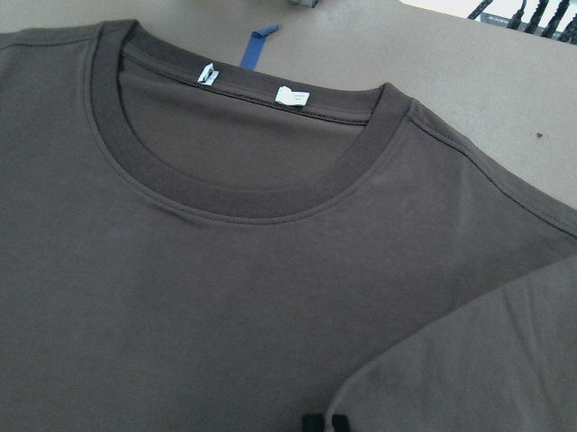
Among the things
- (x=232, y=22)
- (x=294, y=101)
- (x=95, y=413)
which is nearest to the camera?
(x=95, y=413)

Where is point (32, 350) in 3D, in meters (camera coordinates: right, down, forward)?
(-0.126, 0.067, 0.203)

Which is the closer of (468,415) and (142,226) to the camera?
(468,415)

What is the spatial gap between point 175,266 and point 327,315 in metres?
0.08

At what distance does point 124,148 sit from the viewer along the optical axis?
9.57 inches

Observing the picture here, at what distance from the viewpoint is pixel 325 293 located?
0.714 feet

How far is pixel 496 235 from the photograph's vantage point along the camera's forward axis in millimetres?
231

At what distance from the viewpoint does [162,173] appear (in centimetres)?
23.9

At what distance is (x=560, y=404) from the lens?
202 mm

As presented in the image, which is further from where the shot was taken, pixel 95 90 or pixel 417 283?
pixel 95 90

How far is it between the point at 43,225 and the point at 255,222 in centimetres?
11.5

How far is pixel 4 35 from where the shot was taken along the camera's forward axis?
10.59 inches

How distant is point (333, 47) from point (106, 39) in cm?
14.7

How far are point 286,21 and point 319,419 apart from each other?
24.1 centimetres

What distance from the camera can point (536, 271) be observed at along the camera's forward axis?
22.5 cm

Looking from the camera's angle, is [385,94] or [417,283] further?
[385,94]

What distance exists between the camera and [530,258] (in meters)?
0.23

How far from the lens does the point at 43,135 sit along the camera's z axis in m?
0.24

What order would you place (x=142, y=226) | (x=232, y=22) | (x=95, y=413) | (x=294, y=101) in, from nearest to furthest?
(x=95, y=413)
(x=142, y=226)
(x=294, y=101)
(x=232, y=22)

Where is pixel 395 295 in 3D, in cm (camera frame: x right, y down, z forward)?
(5.5, 4.2, 21.8)

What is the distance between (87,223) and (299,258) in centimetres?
11.7

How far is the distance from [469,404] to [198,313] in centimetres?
14.0

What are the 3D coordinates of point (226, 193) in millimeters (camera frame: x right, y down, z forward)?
(-36, -12, 235)
